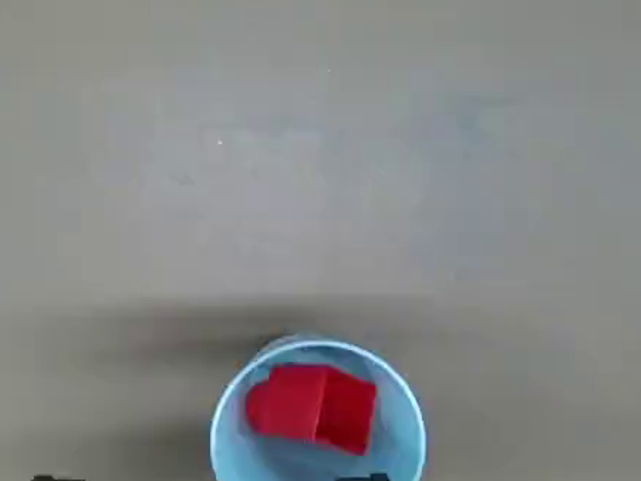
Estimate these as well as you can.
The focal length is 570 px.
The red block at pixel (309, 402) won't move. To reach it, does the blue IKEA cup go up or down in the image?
Up
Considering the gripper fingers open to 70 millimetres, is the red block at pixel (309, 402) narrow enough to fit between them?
Yes
